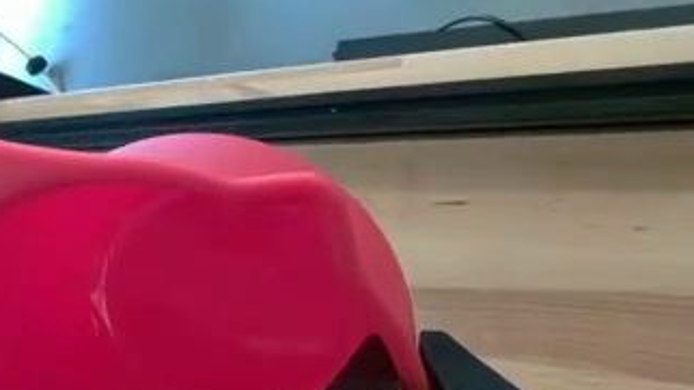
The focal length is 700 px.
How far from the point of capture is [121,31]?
1957mm

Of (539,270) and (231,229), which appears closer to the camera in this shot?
(231,229)

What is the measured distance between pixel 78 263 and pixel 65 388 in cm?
2.1

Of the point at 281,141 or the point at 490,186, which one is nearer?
the point at 490,186

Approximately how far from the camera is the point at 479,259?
30.5 cm

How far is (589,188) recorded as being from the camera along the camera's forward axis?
0.29 meters

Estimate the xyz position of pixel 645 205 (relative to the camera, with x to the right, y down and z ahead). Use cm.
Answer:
(11.7, 0.5, 27.5)

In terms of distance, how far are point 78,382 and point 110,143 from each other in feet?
1.12

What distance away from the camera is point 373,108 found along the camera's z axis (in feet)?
1.11

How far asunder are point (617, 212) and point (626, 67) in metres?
0.06

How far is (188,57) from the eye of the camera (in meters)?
1.77

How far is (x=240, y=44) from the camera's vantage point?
168.4cm

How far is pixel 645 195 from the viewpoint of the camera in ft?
0.91

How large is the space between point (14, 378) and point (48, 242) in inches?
0.86

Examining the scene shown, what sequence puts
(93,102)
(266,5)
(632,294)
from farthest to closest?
1. (266,5)
2. (93,102)
3. (632,294)

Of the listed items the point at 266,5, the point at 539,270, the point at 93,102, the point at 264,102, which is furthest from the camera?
the point at 266,5

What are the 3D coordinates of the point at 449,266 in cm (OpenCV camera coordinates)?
(4.6, 3.2, 31.2)

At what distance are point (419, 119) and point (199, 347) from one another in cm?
23.0

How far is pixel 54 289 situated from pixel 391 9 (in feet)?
4.68

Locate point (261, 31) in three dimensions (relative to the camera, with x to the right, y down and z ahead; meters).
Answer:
(-0.197, -0.376, 1.654)

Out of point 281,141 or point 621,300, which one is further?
point 281,141

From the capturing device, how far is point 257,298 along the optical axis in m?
0.11

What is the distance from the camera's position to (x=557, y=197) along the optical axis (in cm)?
29.4
